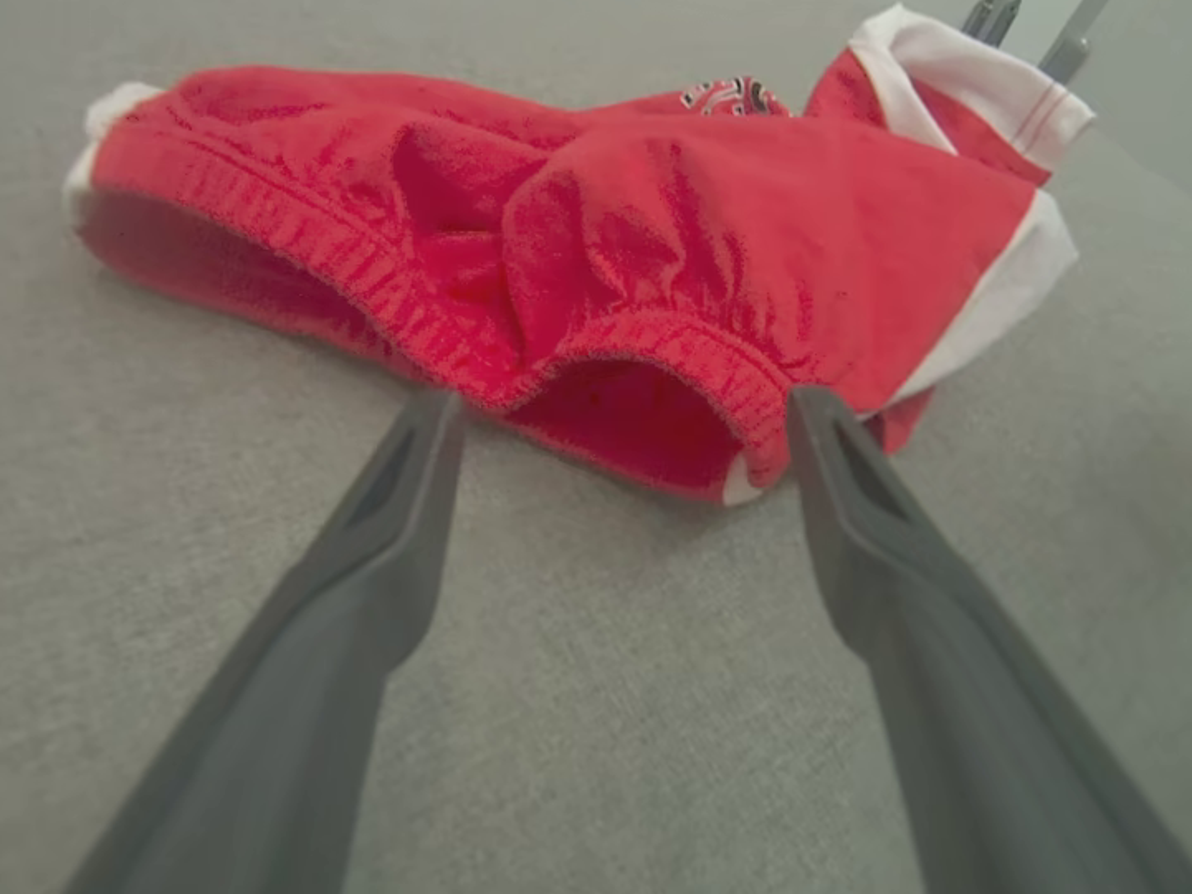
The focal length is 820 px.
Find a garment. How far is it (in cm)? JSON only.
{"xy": [630, 263], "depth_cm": 18.2}
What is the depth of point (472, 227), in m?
0.207
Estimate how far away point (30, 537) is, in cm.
15.4
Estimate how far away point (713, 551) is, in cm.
20.5
